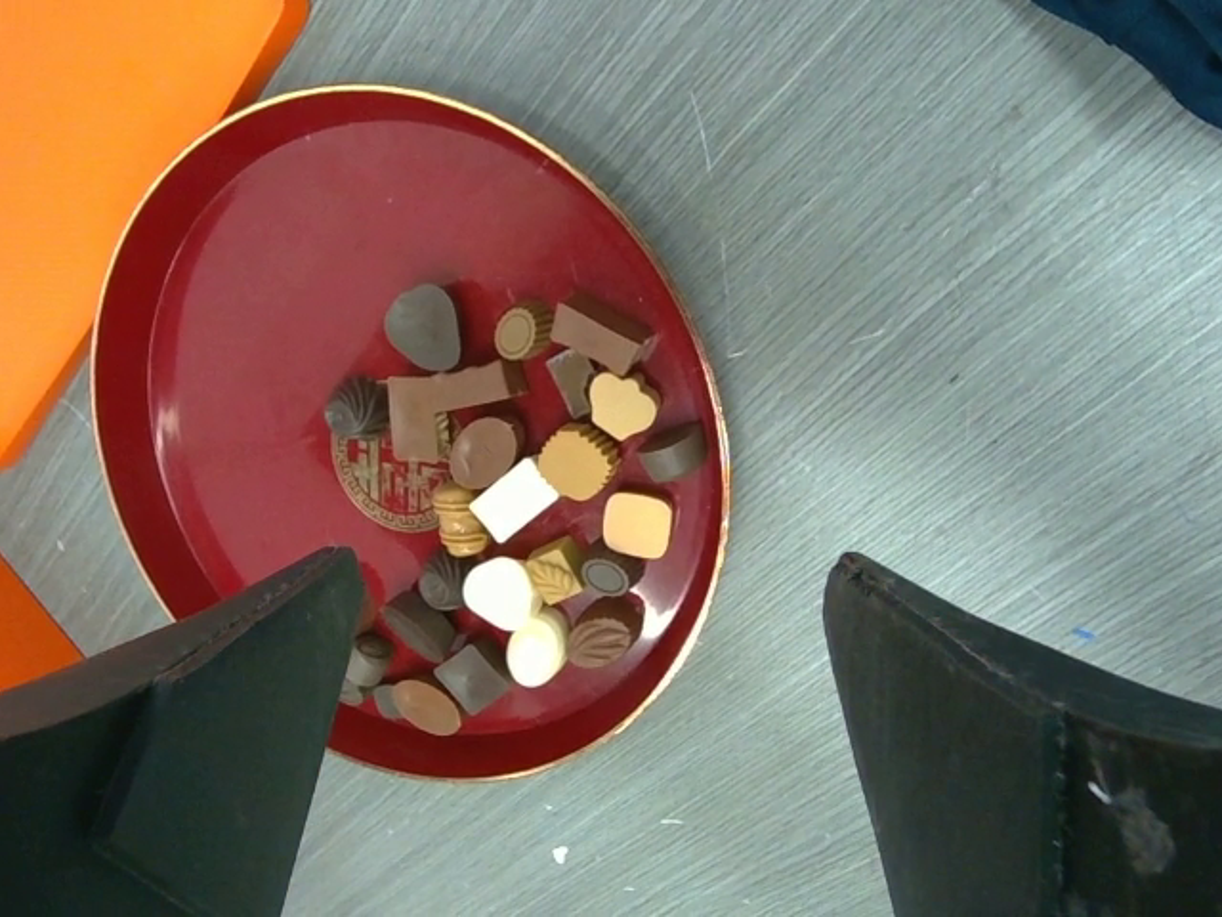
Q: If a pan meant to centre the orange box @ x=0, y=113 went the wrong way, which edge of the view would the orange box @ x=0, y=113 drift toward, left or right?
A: Left.
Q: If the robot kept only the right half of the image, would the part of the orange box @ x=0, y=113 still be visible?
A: No.
